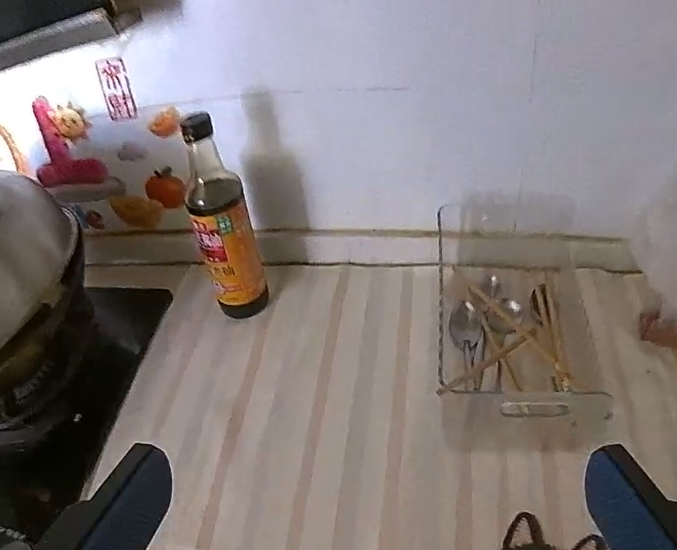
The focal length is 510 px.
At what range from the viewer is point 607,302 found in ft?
1.779

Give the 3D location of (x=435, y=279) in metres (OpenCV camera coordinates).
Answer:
(0.116, 0.005, 0.601)

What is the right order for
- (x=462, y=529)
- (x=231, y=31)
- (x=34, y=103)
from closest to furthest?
(x=462, y=529)
(x=231, y=31)
(x=34, y=103)

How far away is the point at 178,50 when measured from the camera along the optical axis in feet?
1.571

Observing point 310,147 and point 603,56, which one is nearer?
point 603,56

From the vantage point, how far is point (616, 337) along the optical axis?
502 mm

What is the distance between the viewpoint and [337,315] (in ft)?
1.881

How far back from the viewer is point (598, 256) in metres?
0.571

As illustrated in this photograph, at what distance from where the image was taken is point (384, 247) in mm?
615

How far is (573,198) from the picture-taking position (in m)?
0.531

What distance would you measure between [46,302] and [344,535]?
34.3 cm

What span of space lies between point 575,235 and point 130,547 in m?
0.591

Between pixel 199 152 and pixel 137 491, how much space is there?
41.6cm

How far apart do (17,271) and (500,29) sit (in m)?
0.508

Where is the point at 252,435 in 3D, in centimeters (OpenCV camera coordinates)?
(-8.4, 15.3, 46.3)

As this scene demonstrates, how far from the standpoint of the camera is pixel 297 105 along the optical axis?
1.676 feet

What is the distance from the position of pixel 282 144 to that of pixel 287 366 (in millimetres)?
242

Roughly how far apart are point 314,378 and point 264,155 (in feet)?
0.830

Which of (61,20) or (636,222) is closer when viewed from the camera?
(61,20)

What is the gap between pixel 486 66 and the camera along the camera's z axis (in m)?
0.448

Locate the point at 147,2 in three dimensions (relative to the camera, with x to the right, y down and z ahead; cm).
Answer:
(-20.1, -28.3, 44.1)

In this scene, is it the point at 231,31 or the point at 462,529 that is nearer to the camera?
the point at 462,529

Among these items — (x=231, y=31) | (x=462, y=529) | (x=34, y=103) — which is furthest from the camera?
(x=34, y=103)
